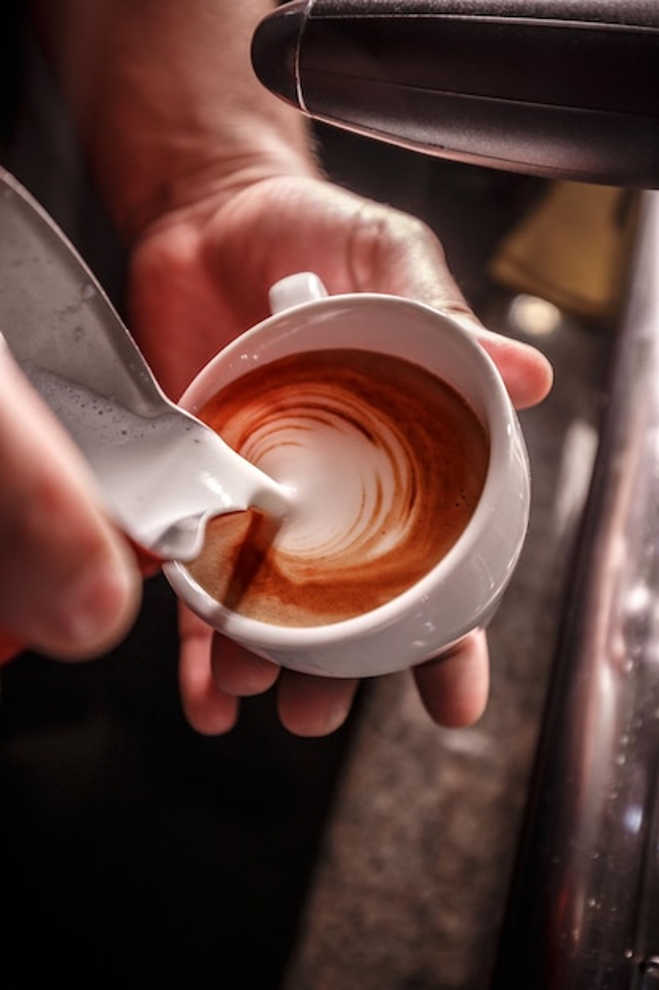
- required jaw opening for the white ceramic cup at (474, 547): 10.0 centimeters.
- lens-to-white ceramic cup at (474, 547) distance: 34.3 centimeters.
